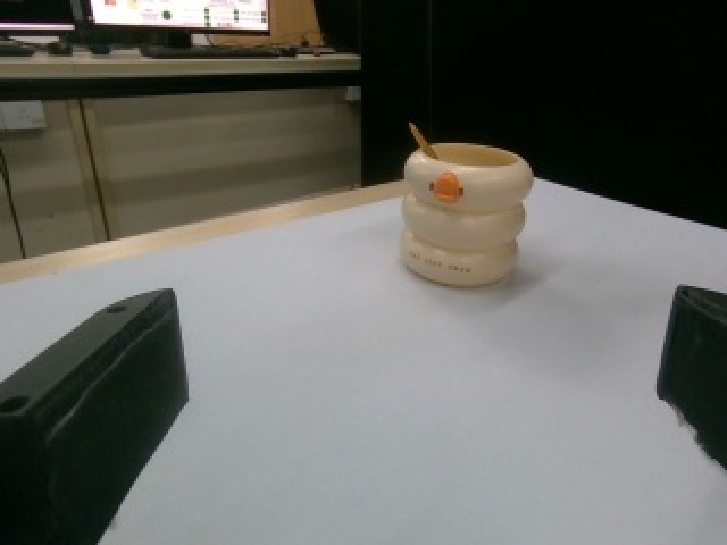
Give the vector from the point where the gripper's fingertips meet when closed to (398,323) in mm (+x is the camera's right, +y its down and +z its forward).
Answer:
(13, 29, 237)

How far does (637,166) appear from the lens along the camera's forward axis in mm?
1033

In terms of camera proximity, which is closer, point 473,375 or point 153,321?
point 153,321

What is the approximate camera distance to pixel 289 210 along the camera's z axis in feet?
1.980

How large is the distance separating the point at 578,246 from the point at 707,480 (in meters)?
0.286

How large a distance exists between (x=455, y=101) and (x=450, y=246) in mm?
1217

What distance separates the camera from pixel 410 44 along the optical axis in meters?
1.445

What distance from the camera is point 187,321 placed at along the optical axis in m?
0.343

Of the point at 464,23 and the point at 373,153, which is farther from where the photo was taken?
the point at 373,153

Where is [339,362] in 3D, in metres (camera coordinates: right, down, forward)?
(-0.015, 0.056, 0.307)

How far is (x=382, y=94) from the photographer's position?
145.2 centimetres

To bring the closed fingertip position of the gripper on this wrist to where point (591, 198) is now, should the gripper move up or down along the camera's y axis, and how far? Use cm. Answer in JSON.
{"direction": "up", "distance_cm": 10.3}

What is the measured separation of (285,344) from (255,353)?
0.021 m

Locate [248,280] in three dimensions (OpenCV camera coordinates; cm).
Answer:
(-9.2, 0.6, 40.0)

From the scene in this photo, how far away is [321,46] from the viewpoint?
210.9 cm

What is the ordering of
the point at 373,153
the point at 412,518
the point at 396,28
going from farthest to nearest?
the point at 373,153 > the point at 396,28 > the point at 412,518

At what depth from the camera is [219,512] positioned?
0.211 meters

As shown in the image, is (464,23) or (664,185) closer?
(664,185)

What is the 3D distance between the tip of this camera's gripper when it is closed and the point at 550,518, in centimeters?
15.8

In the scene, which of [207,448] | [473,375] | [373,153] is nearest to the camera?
[207,448]

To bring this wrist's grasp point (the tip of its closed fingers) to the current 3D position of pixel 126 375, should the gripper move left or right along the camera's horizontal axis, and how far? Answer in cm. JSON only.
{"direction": "left", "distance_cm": 4.6}

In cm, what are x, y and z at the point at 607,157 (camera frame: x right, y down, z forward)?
(54.6, -25.7, 108.7)

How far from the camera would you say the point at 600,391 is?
0.290 m

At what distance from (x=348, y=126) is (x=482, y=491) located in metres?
1.803

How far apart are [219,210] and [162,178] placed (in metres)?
0.215

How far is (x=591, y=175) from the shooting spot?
1.138 metres

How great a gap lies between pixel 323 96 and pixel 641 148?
3.675 ft
